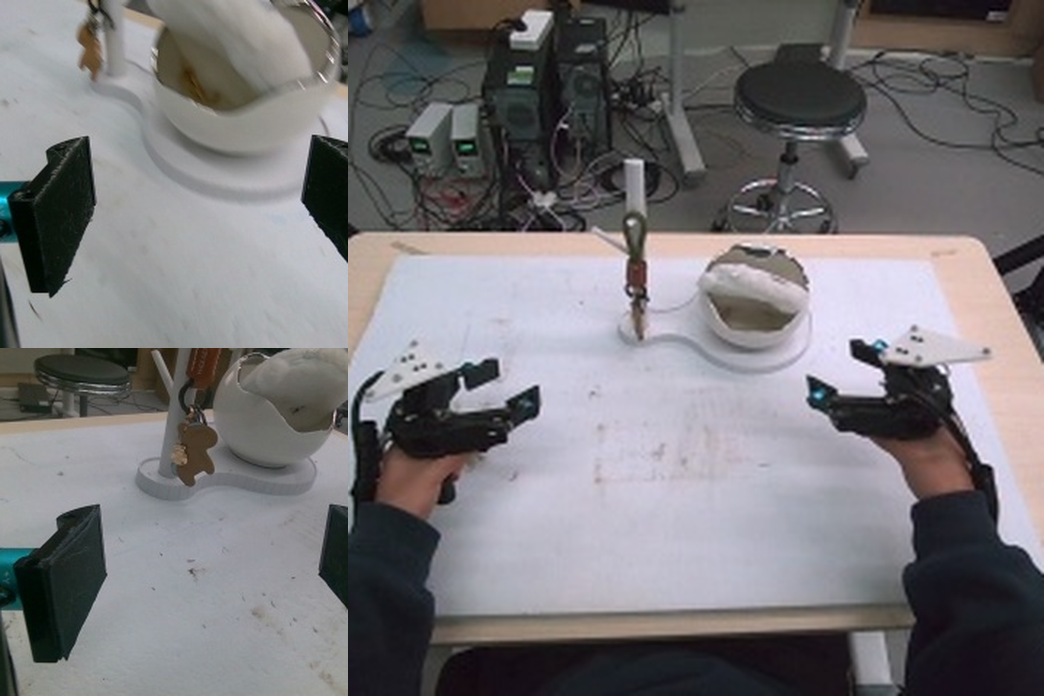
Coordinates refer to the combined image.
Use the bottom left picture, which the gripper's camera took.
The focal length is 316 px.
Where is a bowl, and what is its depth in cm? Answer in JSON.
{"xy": [273, 416], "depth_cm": 30.1}
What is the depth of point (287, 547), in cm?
27.2
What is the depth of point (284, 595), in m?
0.22
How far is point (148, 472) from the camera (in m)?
0.30
